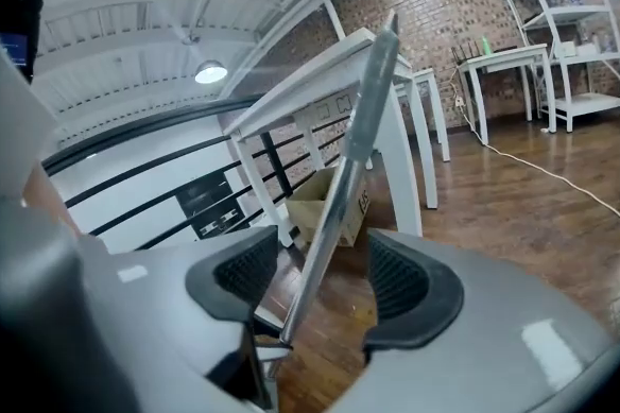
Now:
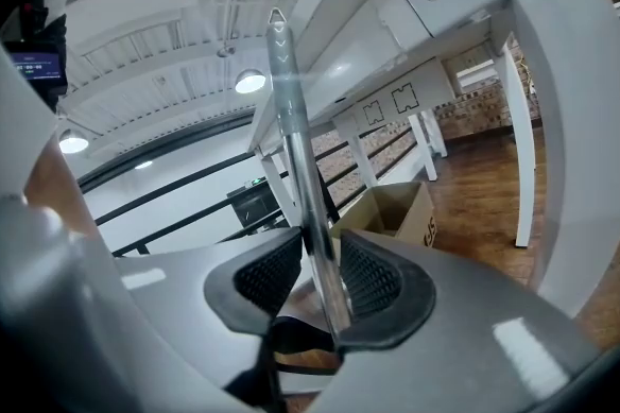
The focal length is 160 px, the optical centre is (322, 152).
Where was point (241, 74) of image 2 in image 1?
[203, 64]
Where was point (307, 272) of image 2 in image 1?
hidden
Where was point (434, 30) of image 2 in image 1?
[342, 86]
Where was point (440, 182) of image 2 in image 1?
[374, 170]
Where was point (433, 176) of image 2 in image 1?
[370, 166]
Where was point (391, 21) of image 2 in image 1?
[330, 81]
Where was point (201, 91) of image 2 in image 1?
[154, 77]
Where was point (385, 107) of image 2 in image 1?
[331, 108]
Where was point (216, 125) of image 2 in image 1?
[194, 111]
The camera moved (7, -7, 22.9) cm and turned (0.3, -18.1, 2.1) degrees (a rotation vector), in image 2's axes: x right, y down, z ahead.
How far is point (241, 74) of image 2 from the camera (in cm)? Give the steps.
Match in image 1: (203, 64)
Lens distortion: too large to triangulate
Estimated depth ~ 205.3 cm
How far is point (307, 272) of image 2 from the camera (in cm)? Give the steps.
Match in image 1: hidden, so can't triangulate
Estimated depth ~ 75.8 cm
